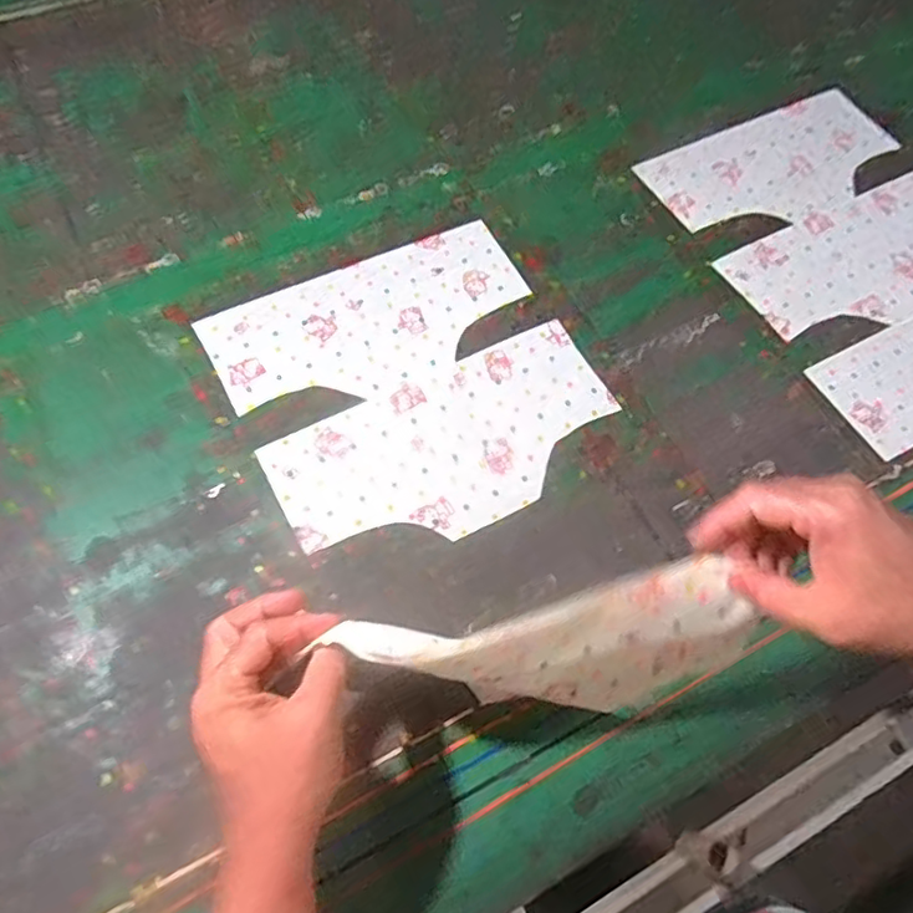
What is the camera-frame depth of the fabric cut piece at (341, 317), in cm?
68.0
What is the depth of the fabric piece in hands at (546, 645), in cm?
46.8
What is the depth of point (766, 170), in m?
0.805
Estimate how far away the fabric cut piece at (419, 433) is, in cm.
62.1
